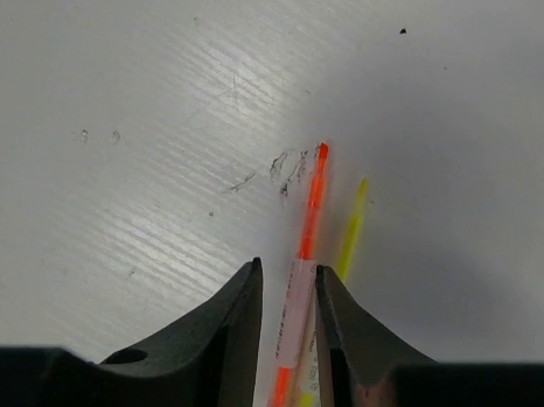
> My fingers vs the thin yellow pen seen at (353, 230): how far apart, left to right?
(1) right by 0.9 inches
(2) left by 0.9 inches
(1)
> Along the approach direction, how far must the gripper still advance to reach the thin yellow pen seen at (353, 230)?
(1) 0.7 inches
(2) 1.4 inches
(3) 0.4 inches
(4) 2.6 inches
(2)
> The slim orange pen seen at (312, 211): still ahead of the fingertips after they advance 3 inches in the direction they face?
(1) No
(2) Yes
(1)
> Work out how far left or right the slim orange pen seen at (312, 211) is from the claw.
right by 0.3 inches
